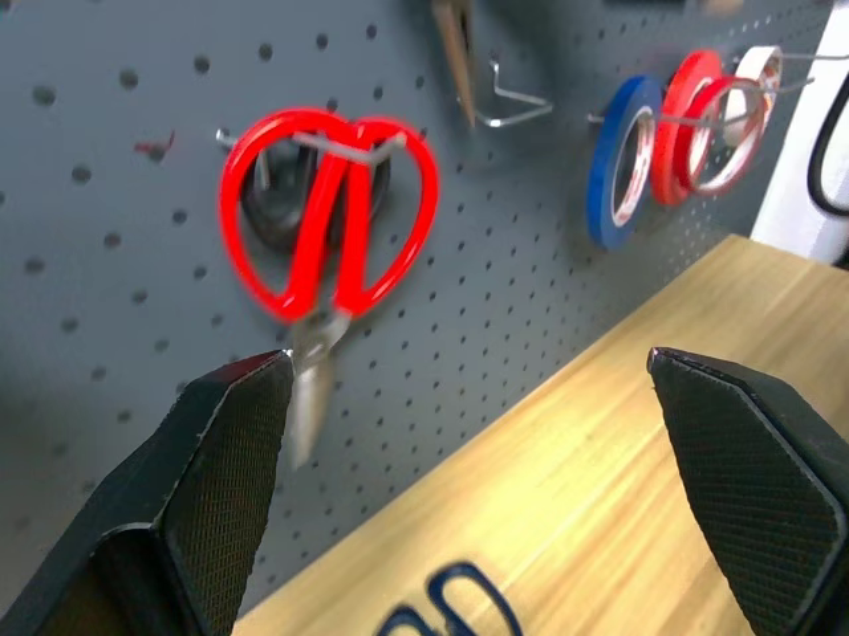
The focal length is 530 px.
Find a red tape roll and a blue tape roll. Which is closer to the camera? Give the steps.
Red tape roll: at (699, 69), depth ~ 36.1 cm
Blue tape roll: at (638, 100), depth ~ 32.4 cm
Compare the depths: 32.4 < 36.1
Answer: blue tape roll
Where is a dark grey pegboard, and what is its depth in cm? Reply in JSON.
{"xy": [125, 304], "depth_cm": 19.8}
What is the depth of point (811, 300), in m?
0.53
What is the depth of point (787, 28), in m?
0.48
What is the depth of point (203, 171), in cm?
19.3
